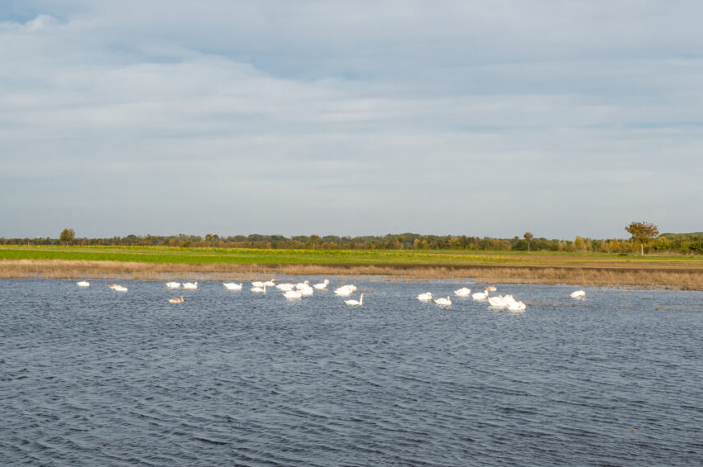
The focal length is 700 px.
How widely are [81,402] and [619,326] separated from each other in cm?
2531

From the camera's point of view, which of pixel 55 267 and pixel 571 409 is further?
pixel 55 267

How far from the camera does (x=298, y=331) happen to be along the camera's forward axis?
96.2 feet

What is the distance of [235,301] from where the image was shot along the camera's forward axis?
4294 centimetres

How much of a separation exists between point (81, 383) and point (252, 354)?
6.30 metres

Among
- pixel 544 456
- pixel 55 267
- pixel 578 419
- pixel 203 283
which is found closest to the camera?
pixel 544 456

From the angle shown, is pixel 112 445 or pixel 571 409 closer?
pixel 112 445

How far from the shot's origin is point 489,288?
49164 millimetres

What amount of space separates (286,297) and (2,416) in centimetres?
3118

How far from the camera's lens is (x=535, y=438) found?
13944 mm

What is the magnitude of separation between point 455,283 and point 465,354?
38250mm

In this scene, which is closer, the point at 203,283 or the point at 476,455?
the point at 476,455

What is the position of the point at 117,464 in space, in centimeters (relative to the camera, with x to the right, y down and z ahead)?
(-409, 404, 1202)

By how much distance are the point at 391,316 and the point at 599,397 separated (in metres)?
18.7

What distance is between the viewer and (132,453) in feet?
41.5

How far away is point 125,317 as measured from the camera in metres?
33.7

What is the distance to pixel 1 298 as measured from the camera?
42486mm

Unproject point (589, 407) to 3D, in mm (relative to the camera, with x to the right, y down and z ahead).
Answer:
(5584, 4106, 16573)

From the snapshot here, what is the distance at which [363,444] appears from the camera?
13.5 metres

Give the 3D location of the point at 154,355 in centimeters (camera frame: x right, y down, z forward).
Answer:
(-655, 407, 2290)

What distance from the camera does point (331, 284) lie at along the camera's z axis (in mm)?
58040

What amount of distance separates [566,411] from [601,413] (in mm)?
747

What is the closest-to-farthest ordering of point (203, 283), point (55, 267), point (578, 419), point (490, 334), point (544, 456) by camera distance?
point (544, 456) < point (578, 419) < point (490, 334) < point (203, 283) < point (55, 267)
